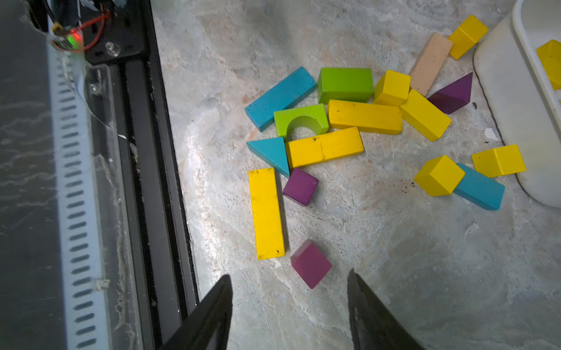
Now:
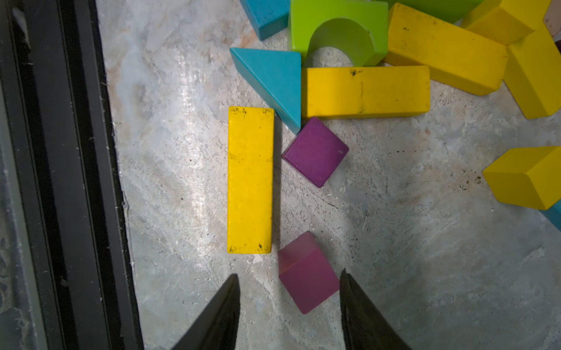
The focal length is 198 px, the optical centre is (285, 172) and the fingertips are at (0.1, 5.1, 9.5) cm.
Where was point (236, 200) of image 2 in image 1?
[259, 224]
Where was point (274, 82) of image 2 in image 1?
[271, 153]
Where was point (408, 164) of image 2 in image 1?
[363, 183]
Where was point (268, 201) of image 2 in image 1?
[278, 221]
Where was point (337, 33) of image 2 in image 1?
[302, 120]
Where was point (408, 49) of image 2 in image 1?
[342, 120]
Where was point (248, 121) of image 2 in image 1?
[260, 177]
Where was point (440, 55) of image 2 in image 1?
[362, 119]
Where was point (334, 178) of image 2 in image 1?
[317, 201]
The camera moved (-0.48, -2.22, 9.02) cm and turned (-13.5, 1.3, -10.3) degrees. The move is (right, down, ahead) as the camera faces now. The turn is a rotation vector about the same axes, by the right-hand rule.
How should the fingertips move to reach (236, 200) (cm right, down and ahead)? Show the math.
Match in image 1: (259, 224)
Lens distortion: small, but non-square pixels can throw off triangulation
Depth by eye ≈ 13.2 cm
Right of the camera ≈ -3.2 cm
Down from the camera ≈ 1.7 cm
Offset = (right, down, depth) - fingertips = (-3.2, 1.7, 13.2) - (0.1, 5.1, 9.5) = (-3.3, -3.4, 3.7) cm
Is that point where the fingertips would close? no
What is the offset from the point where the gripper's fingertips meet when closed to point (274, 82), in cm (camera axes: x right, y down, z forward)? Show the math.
Match in image 1: (271, 153)
Lens distortion: small, but non-square pixels can throw off triangulation
Depth by eye ≈ 11.8 cm
Right of the camera ≈ -0.6 cm
Down from the camera ≈ -5.0 cm
Offset = (right, down, depth) - fingertips = (-0.6, -5.0, 11.8) - (0.1, 5.1, 9.5) = (-0.7, -10.1, 2.3) cm
Is that point where the fingertips would close? no
